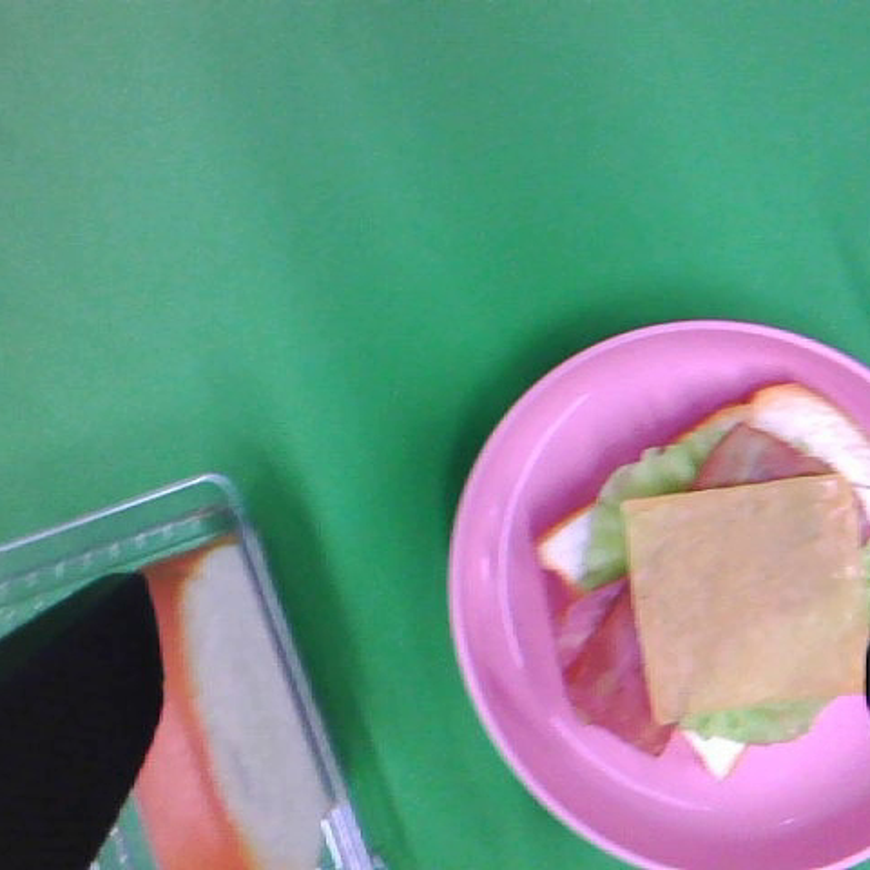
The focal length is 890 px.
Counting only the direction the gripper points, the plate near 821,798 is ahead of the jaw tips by 16.3 cm.
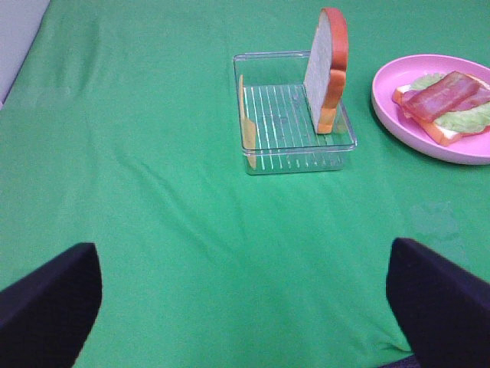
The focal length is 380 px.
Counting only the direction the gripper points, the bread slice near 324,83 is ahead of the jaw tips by 36.3 cm.
